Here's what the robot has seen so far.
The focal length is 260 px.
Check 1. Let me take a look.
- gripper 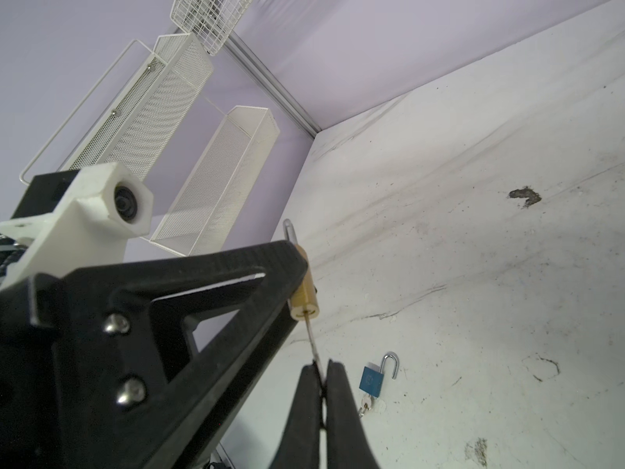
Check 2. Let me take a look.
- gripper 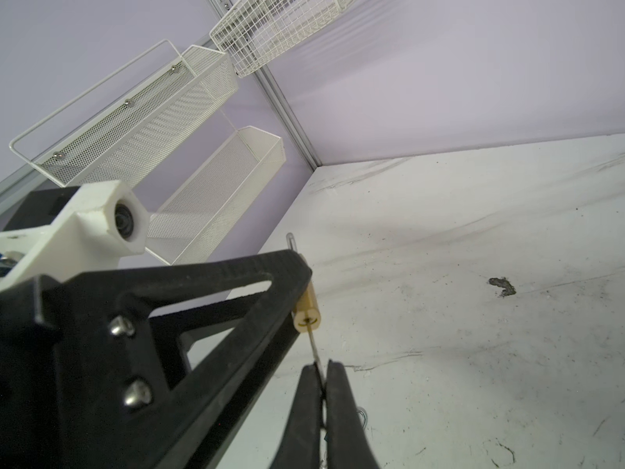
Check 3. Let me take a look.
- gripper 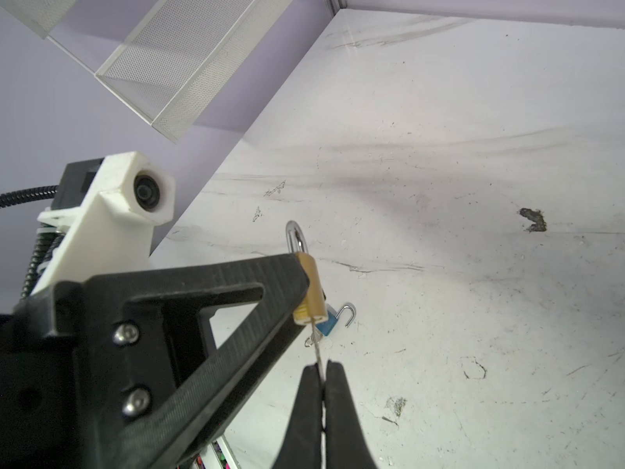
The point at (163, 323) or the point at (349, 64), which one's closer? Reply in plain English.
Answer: For the point at (349, 64) versus the point at (163, 323), closer to the camera is the point at (163, 323).
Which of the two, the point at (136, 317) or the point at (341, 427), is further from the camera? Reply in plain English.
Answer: Between the point at (136, 317) and the point at (341, 427), the more distant from the lens is the point at (136, 317).
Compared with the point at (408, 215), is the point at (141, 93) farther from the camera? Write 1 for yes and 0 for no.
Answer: 1
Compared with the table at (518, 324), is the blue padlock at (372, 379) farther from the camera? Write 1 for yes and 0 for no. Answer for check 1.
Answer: 1
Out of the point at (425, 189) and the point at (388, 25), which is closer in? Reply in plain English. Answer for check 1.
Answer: The nearer to the camera, of the point at (425, 189) and the point at (388, 25), is the point at (425, 189).
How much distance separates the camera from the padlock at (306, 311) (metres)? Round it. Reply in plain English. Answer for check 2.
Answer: The distance from the camera to the padlock at (306, 311) is 0.11 m.
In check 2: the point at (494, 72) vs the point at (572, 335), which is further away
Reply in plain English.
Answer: Given the point at (494, 72) and the point at (572, 335), the farther one from the lens is the point at (494, 72).
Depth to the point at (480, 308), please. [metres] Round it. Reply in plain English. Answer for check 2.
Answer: The point at (480, 308) lies at roughly 0.33 m from the camera.
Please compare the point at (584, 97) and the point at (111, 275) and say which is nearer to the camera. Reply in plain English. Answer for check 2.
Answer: The nearer to the camera, of the point at (584, 97) and the point at (111, 275), is the point at (111, 275).
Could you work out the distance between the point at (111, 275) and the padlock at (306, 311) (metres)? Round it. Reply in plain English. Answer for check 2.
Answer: As the crow flies, the point at (111, 275) to the padlock at (306, 311) is 0.07 m.
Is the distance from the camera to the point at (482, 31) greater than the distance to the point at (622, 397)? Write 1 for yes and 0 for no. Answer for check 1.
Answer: 1
